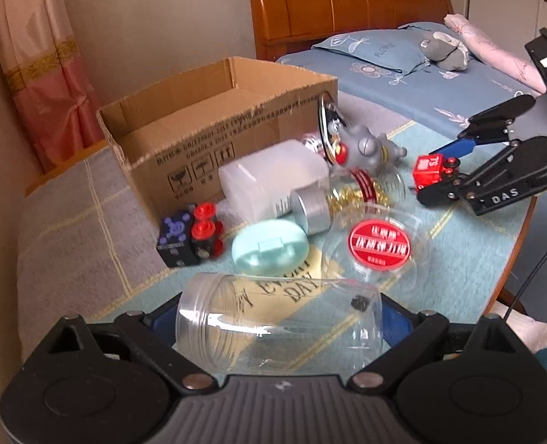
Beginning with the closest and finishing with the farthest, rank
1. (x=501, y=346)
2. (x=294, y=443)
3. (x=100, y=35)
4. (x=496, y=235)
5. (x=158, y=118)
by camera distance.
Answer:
(x=294, y=443) < (x=501, y=346) < (x=496, y=235) < (x=158, y=118) < (x=100, y=35)

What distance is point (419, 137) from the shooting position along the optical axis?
1.136ft

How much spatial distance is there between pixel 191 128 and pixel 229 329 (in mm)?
342

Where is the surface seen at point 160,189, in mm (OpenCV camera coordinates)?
(-97, -28, 234)

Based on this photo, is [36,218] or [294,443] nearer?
[294,443]

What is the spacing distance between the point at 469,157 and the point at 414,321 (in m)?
0.321

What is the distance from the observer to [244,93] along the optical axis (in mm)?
457

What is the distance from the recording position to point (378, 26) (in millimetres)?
1194

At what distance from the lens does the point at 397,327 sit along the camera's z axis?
0.102m

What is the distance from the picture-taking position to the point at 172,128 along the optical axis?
391mm

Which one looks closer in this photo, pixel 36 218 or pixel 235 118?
pixel 235 118

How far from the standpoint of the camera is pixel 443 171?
0.235 m

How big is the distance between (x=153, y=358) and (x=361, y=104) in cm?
45.5

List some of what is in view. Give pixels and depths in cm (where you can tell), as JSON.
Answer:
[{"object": "mint-green oval case", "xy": [270, 252], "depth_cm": 21.0}, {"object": "clear plastic jar", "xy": [282, 331]}]

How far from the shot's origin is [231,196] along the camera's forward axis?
26.8 cm

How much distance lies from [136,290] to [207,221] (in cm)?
8.5

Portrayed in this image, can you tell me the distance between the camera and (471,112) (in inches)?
25.28

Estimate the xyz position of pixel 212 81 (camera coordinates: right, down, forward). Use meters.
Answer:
(-0.107, -0.243, 0.453)
